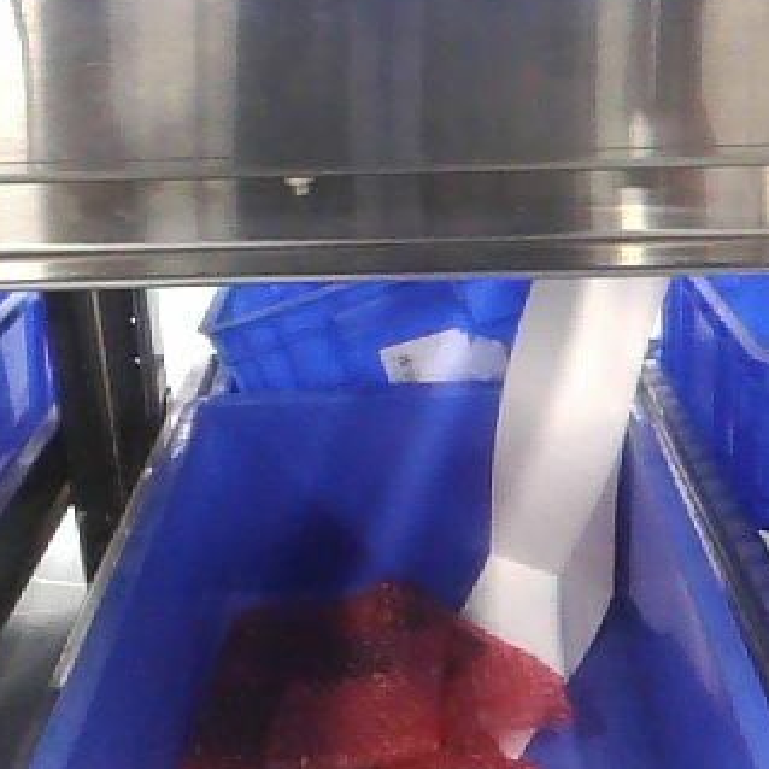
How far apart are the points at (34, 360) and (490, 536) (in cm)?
56.8
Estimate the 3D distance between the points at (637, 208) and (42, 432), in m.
1.03
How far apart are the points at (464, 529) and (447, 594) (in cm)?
5.8
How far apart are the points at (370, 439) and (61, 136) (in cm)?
65.4
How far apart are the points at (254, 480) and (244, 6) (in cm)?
69.1
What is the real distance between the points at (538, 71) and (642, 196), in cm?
6.0
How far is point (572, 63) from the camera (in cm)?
30.9
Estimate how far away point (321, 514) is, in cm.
94.6
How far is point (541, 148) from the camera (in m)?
0.32
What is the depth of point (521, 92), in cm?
31.2
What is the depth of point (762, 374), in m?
1.01
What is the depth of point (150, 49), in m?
0.30
